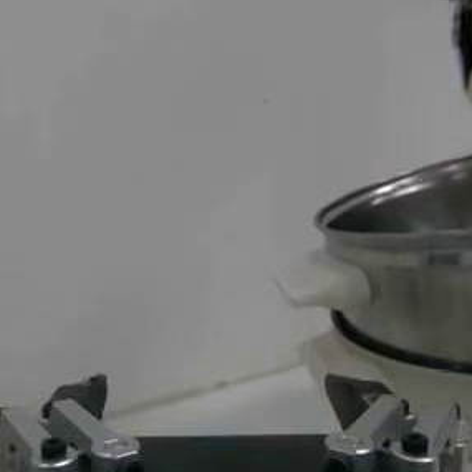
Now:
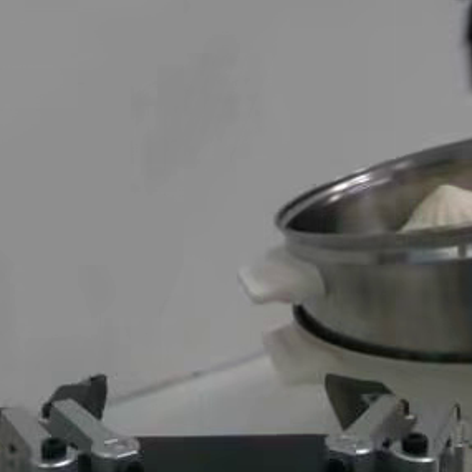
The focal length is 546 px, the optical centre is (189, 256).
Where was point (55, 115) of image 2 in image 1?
[85, 114]
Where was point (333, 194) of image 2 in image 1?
[377, 196]
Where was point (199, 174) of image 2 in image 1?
[229, 178]
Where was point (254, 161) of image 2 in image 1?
[286, 166]
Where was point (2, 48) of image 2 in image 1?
[34, 46]
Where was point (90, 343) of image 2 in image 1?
[113, 348]
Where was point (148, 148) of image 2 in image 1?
[178, 150]
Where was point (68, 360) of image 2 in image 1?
[90, 364]
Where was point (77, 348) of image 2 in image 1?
[99, 353]
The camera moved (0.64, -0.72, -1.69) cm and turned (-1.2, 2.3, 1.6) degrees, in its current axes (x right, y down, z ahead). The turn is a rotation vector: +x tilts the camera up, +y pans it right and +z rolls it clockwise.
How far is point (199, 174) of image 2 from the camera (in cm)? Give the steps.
Same point in image 1: (229, 178)
Lens distortion: small
Corrected for the turn = (229, 178) rotated by (1.2, -2.3, -1.6) degrees = (205, 166)
Parallax in y = 166 − 174 = -8 px, too small to triangulate
Depth ≈ 65.1 cm
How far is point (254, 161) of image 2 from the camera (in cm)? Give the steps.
Same point in image 1: (286, 166)
Lens distortion: small
Corrected for the turn = (286, 166) rotated by (1.2, -2.3, -1.6) degrees = (261, 152)
Parallax in y = 152 − 161 = -9 px, too small to triangulate
Depth ≈ 65.5 cm
